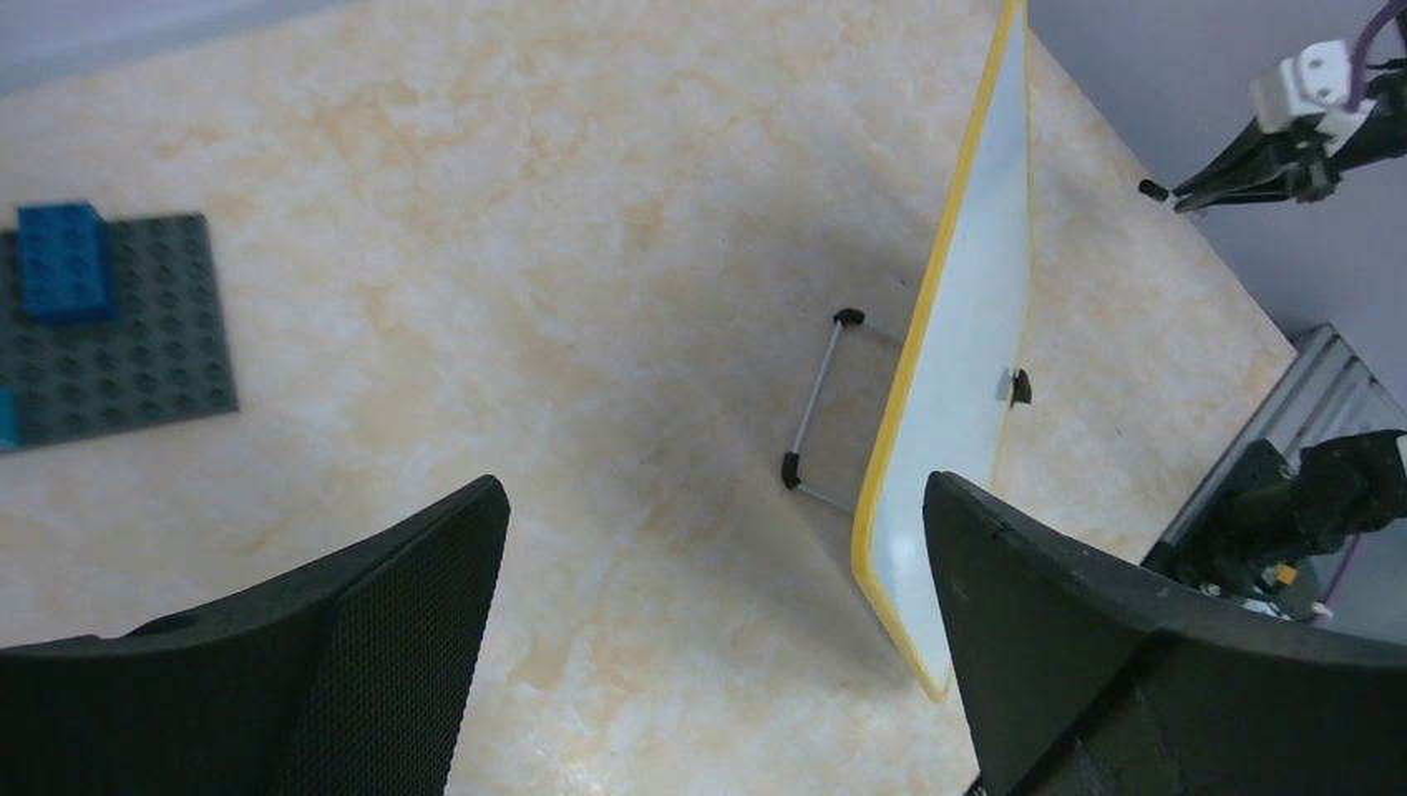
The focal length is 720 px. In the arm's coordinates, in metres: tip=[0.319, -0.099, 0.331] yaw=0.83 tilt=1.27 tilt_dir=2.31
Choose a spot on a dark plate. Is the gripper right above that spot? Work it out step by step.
Dark plate: pixel (116, 357)
Spot straight below the gripper: (565, 623)
Error right in the picture: about -0.257 m
Error up in the picture: about 0.130 m
Picture right, in the arm's axes = (cos(yaw), sin(yaw)) = (cos(0.83), sin(0.83)) = (0.675, 0.738)
Picture up, in the arm's axes = (-sin(yaw), cos(yaw)) = (-0.738, 0.675)
Move = error right * picture right + error up * picture up = -0.257 * (0.675, 0.738) + 0.130 * (-0.738, 0.675) = (-0.269, -0.102) m
Goal = tip + move = (0.319, -0.099) + (-0.269, -0.102) = (0.050, -0.201) m
Distance to move = sqrt((-0.269)^2 + (-0.102)^2) = 0.288 m
Lined up (within 0.02 m)? 0.288 >= 0.02, so no
